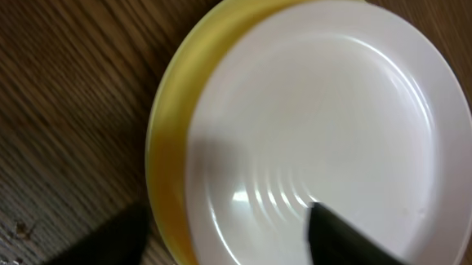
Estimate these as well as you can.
Relative to the end effector, the white plate seen at x=333, y=128 falls on the right.
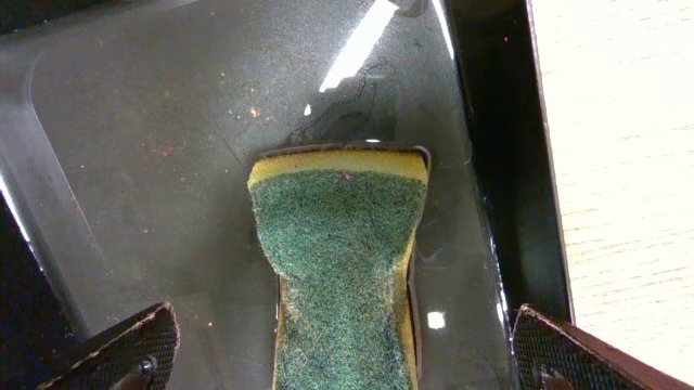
Relative to the end effector, the glossy black tray seen at x=141, y=129 falls on the left.
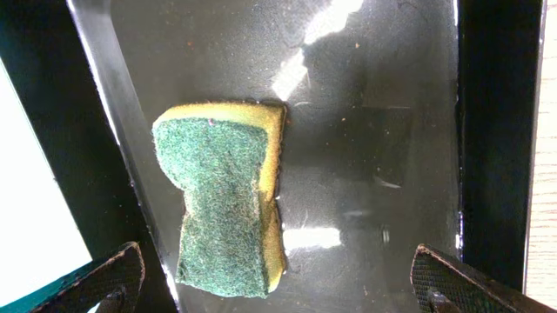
Relative to the end effector, the green-and-yellow sponge falls on the left.
